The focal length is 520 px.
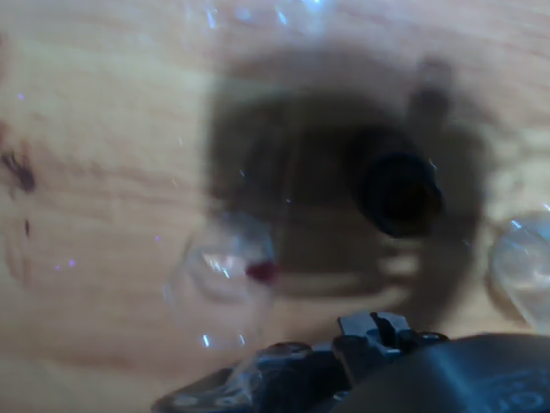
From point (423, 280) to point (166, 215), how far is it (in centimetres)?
21.8

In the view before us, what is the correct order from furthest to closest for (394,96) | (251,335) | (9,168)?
(251,335) > (9,168) > (394,96)

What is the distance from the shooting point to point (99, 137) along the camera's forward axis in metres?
0.404

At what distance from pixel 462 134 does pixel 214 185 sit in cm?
19.4

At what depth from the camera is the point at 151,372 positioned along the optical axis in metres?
0.469

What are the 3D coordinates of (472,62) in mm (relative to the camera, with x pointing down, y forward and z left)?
(-104, 375, -143)

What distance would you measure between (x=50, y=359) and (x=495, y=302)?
391mm

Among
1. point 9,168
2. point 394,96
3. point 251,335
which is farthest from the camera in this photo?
point 251,335

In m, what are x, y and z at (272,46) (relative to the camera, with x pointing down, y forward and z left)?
(-0.116, 0.378, 0.002)

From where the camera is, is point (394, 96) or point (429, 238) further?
point (429, 238)

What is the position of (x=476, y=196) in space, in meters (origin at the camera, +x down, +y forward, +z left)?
(-0.008, 0.406, -0.158)

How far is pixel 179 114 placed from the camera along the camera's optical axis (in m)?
0.396

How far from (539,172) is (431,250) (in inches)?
3.95

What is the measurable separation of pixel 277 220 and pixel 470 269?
0.163 m

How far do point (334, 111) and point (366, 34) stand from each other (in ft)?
0.191

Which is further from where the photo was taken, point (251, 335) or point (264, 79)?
point (251, 335)

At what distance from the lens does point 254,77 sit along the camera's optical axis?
385 mm

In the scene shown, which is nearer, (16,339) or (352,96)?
(352,96)

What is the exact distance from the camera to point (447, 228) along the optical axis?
0.415m

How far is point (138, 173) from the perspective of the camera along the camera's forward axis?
412 millimetres

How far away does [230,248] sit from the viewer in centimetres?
42.7

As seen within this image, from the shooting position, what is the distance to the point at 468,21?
1.204 feet

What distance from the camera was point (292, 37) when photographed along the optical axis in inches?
14.77
